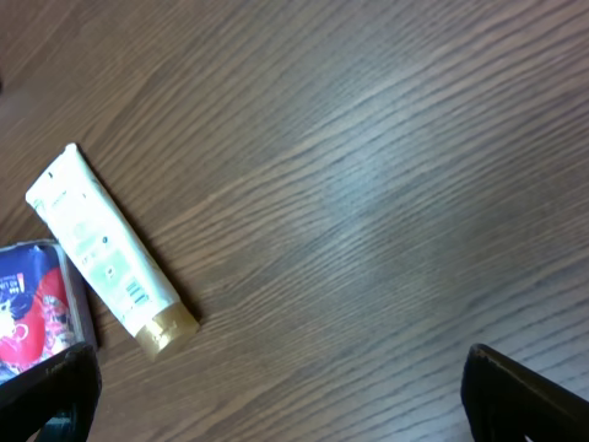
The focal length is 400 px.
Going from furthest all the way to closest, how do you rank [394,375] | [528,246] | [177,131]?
[177,131], [394,375], [528,246]

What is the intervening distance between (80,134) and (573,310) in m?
0.427

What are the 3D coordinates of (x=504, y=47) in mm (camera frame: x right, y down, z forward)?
(137, -114, 263)

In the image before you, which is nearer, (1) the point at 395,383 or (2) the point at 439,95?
(2) the point at 439,95

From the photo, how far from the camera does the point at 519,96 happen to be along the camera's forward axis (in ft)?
0.865

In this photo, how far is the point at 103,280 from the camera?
338 millimetres

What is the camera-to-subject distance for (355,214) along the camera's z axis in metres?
0.303

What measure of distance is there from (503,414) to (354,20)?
27.8cm

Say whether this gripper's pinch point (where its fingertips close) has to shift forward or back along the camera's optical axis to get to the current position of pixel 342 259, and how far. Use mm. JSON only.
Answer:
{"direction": "forward", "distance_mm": 215}

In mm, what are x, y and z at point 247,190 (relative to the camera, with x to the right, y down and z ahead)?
(-39, -25, 327)

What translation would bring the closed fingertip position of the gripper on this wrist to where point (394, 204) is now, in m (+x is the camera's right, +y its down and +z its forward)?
(0.077, -0.047, 0.199)

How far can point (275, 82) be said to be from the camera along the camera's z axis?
311 millimetres

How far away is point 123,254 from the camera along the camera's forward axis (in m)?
0.332

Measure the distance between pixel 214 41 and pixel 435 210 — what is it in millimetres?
220

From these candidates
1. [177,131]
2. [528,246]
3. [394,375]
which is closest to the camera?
[528,246]

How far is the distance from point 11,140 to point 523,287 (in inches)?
19.06

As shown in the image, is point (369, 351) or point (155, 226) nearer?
point (369, 351)

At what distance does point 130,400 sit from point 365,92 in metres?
0.359

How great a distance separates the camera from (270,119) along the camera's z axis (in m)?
0.315

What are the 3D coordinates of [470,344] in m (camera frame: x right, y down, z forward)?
(0.126, 0.088, 0.289)

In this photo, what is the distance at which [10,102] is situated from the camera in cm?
39.4

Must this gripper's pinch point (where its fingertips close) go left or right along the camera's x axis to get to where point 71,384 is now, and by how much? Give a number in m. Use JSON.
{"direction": "left", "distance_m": 0.043}

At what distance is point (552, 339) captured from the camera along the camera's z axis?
273 millimetres

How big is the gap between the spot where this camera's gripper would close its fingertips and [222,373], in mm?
283

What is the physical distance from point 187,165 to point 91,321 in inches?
7.33

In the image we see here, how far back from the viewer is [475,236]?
0.920ft

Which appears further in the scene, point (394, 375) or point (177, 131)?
point (177, 131)
